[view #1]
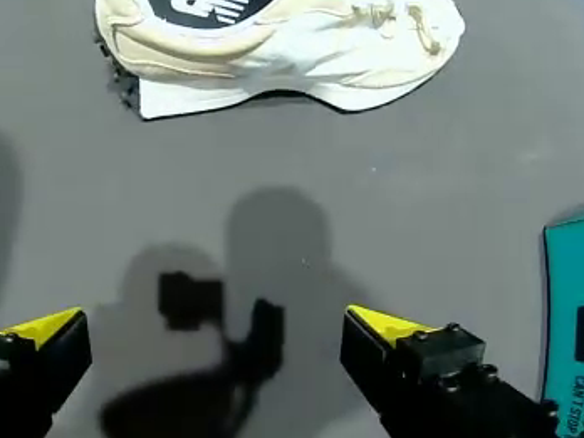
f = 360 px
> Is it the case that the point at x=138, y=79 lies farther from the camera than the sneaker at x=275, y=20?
Yes.
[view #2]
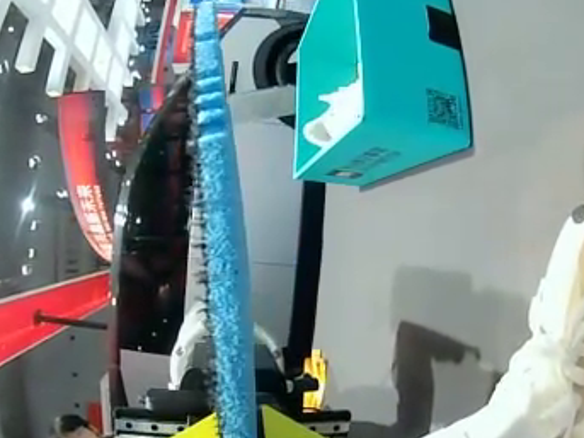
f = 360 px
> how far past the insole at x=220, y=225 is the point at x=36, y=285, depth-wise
Approximately 5300 mm.
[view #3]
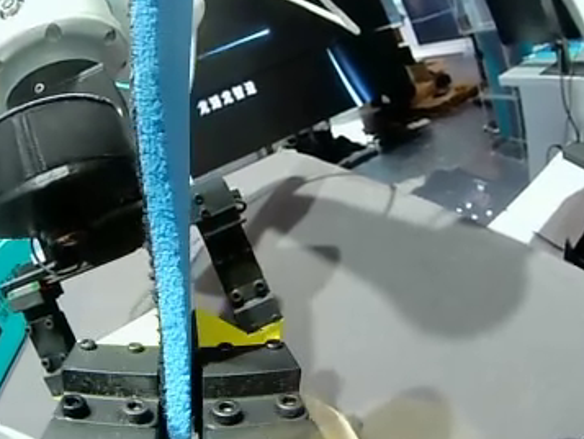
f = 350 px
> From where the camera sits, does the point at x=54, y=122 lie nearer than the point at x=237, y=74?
Yes.
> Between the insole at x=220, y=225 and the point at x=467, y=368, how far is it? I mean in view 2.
Approximately 374 mm.
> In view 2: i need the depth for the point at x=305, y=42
Approximately 671 mm.
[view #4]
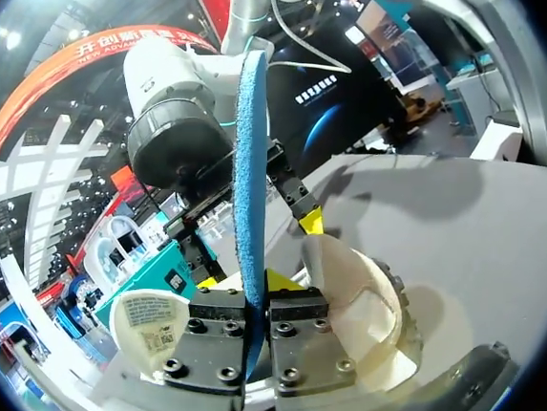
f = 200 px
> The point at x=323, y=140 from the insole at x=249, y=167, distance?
Approximately 2284 mm.
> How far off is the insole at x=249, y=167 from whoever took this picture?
Approximately 69 mm.
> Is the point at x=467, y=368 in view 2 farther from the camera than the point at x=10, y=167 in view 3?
Yes.
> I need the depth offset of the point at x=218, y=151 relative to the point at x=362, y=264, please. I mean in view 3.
Approximately 1840 mm.
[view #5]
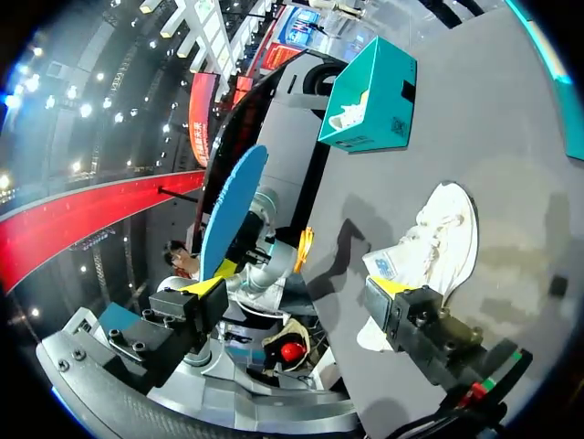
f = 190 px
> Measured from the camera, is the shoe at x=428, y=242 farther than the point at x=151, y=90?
No.
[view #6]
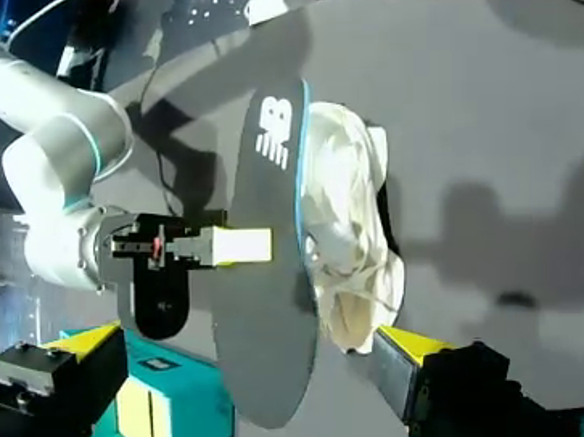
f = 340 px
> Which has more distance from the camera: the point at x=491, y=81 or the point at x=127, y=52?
The point at x=127, y=52.
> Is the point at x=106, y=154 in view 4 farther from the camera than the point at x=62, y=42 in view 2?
No.
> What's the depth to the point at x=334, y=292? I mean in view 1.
Approximately 253 mm.
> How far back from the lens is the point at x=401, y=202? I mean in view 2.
Approximately 557 mm.
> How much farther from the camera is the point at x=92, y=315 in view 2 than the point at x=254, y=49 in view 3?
3770 mm.
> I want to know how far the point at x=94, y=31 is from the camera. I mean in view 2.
Approximately 6228 mm.
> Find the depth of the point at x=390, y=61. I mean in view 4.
Approximately 3405 mm.
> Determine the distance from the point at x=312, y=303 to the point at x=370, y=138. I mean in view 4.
Approximately 3644 mm.
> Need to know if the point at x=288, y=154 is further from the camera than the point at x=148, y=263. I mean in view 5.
No.
